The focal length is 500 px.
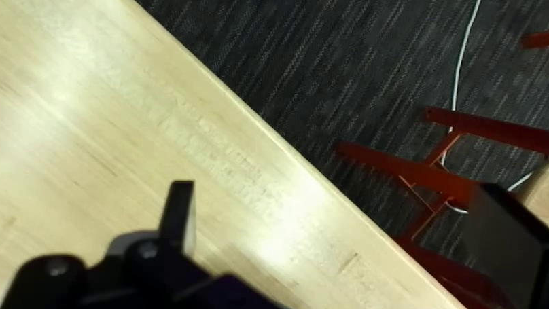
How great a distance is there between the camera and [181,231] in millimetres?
123

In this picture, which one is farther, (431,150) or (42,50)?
(431,150)

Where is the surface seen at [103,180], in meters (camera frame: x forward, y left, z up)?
(0.332, 0.116, -0.018)

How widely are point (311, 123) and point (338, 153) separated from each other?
126mm

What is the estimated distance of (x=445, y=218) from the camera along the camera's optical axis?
1.635 meters

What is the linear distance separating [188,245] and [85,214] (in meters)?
0.217

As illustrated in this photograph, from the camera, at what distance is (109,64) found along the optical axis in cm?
32.3

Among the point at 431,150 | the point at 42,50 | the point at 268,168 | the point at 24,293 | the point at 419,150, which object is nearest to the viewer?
the point at 24,293

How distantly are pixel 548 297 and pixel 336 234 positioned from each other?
0.924 ft

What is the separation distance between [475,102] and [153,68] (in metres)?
1.473

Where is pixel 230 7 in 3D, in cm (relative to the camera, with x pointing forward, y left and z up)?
(137.7, 12.3, 41.1)

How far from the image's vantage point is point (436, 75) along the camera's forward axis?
5.131 ft

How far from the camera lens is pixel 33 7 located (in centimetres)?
30.8

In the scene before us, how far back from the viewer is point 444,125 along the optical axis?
5.199 feet

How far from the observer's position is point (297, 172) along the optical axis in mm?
364

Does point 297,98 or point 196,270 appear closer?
point 196,270

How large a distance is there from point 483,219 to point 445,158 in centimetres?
150.4

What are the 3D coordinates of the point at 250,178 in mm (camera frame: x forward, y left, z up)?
(356, 18, -17)

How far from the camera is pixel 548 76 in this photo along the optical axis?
1.659 m

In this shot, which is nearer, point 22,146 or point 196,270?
point 196,270

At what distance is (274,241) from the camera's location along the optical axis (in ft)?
1.199

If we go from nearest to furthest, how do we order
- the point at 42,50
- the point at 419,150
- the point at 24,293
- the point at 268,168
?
the point at 24,293 < the point at 42,50 < the point at 268,168 < the point at 419,150

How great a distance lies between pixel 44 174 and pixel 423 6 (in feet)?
4.646
